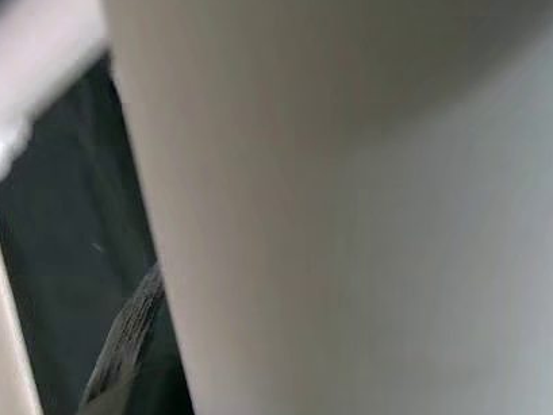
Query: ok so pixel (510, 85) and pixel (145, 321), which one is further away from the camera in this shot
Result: Pixel (145, 321)
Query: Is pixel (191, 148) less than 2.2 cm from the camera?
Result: No
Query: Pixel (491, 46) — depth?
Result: 4.0 cm
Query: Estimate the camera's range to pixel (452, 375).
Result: 5.5 cm
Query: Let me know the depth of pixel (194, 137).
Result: 5.0 cm
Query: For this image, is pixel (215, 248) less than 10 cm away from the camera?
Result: Yes
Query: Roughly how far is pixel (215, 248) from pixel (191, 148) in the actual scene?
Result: 1.0 cm
